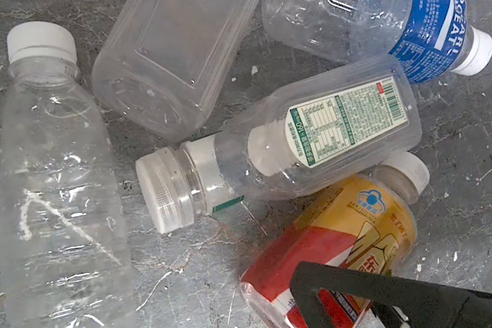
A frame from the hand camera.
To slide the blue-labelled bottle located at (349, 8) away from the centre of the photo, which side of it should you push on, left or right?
left

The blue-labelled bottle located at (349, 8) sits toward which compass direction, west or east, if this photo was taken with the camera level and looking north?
east

